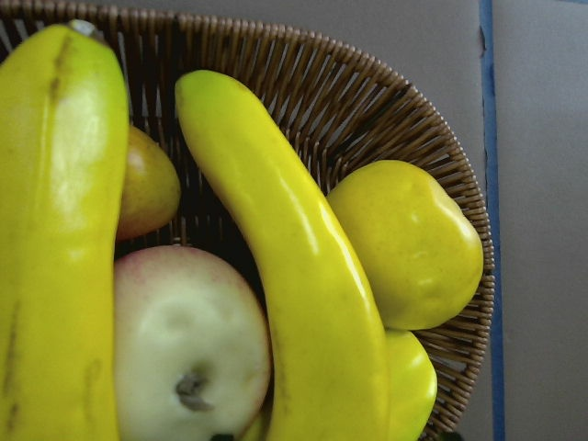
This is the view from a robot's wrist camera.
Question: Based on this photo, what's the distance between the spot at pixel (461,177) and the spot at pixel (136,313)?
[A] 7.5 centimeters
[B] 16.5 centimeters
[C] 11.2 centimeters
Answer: [B]

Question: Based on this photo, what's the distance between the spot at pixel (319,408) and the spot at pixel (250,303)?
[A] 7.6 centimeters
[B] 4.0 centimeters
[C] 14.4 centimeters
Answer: [B]

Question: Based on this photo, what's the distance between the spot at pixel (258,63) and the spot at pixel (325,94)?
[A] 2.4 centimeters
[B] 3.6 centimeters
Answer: [B]

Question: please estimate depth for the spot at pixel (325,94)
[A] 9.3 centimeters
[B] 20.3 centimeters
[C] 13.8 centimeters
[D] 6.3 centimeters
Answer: [B]

